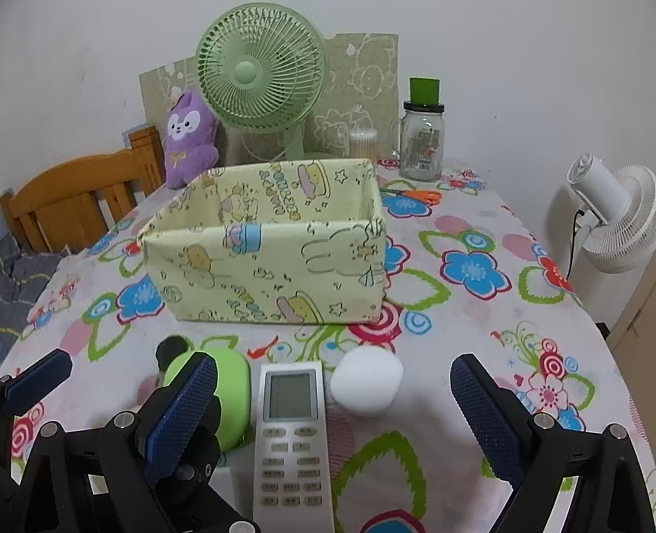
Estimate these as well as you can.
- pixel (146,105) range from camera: 56.9cm
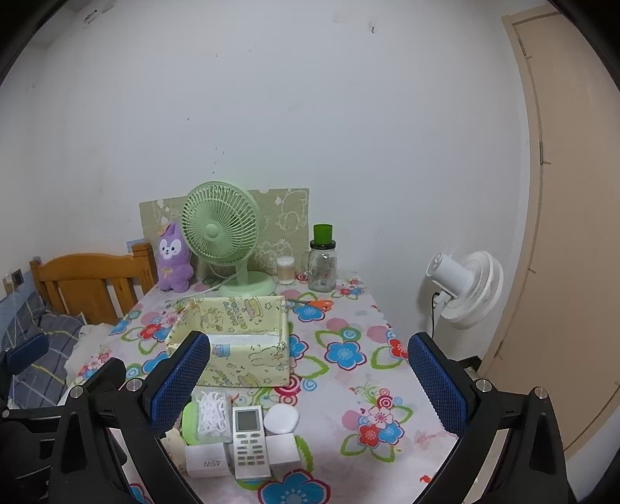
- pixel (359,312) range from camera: 58.0cm
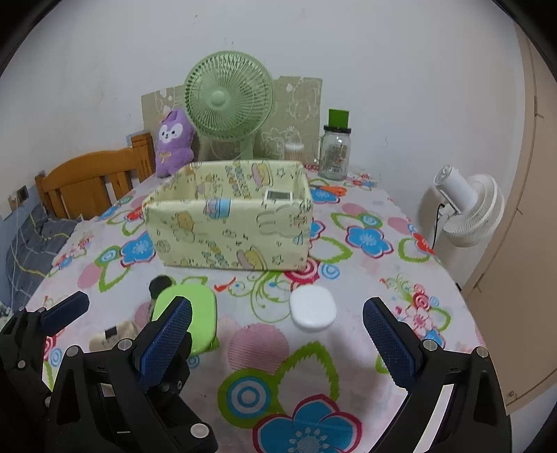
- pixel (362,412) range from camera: 12.7cm
